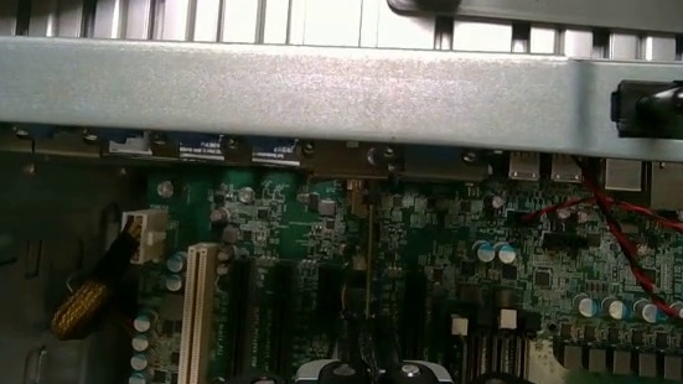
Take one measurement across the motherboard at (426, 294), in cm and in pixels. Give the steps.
Physical size ≈ 23.8 cm
Endpoints: (139, 282), (653, 305)
Size in the image = sqrt((653 - 139)^2 + (305 - 282)^2) = 515 px
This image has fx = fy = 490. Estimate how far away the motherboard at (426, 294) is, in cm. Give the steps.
Distance = focal length * physical size / size in the image = 490 * 23.8 / 515 = 22.6 cm
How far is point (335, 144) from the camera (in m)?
0.122
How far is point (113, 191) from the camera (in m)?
0.230
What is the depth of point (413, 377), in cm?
10.3
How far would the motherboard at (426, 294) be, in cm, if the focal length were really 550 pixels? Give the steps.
Distance = focal length * physical size / size in the image = 550 * 23.8 / 515 = 25.4 cm
